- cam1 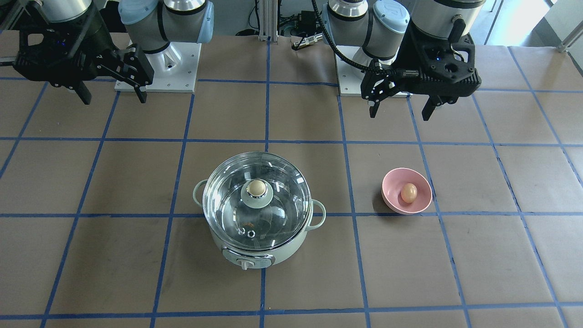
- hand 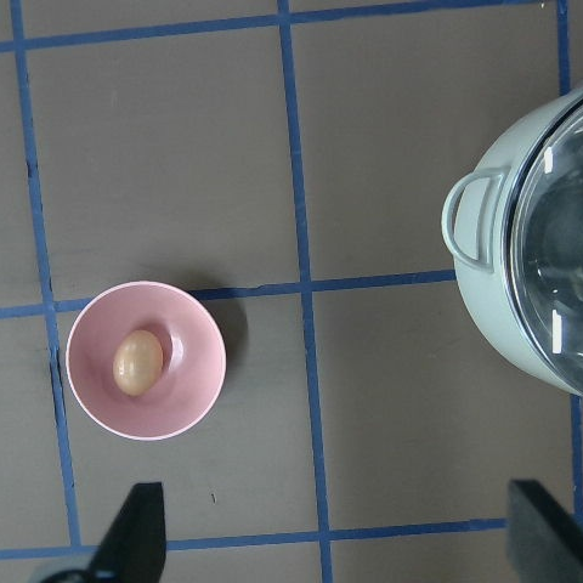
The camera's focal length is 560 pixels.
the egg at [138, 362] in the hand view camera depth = 49.0 cm
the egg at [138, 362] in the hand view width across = 5.4 cm
